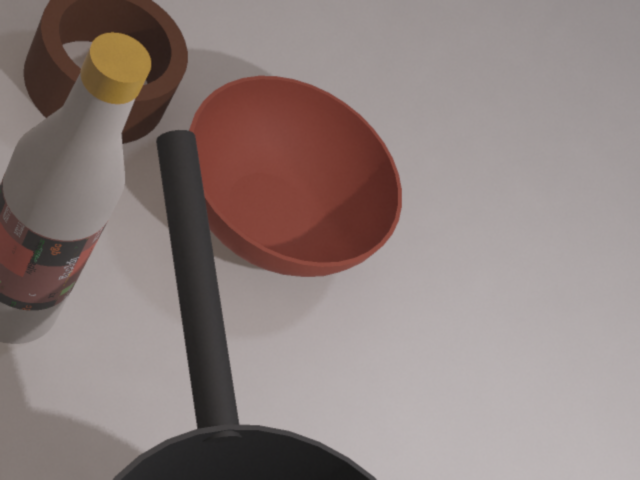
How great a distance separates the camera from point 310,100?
0.969m

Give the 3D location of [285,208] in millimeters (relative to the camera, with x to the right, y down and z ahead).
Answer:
(-24, -21, 961)

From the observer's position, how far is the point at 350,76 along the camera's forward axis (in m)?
1.062

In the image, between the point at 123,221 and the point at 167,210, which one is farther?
the point at 123,221

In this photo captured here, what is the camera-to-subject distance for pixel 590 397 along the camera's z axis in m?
0.985

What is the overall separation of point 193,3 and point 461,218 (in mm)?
252

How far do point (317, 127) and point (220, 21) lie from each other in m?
0.125

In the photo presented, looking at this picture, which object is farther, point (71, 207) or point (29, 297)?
point (29, 297)

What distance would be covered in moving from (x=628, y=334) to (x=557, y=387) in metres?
0.089

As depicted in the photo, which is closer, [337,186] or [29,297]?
[29,297]

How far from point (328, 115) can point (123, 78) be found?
1.074 ft

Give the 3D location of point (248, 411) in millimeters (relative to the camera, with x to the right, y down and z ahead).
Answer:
(-44, 105, 866)

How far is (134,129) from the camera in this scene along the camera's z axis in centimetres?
93.0

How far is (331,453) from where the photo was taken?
2.412ft

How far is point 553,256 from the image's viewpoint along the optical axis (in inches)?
41.15

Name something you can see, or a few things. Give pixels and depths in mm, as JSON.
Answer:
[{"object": "bowl", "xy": [294, 177], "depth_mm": 978}]

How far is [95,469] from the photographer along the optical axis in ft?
2.638

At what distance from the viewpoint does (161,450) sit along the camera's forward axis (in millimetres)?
699
